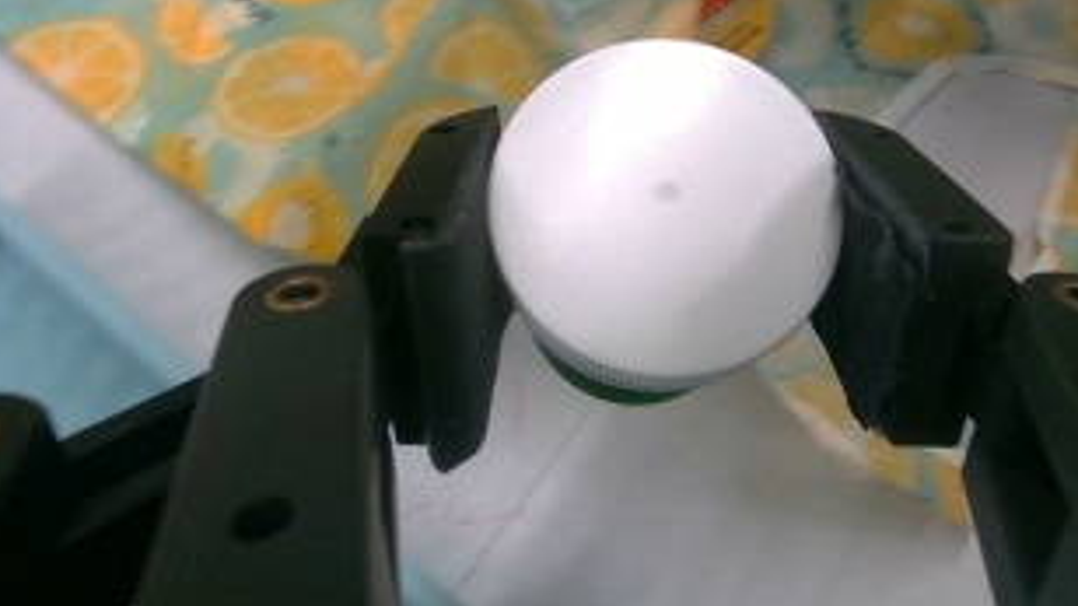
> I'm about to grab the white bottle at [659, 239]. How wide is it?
3.9 cm
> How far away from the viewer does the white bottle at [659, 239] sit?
8.0 cm
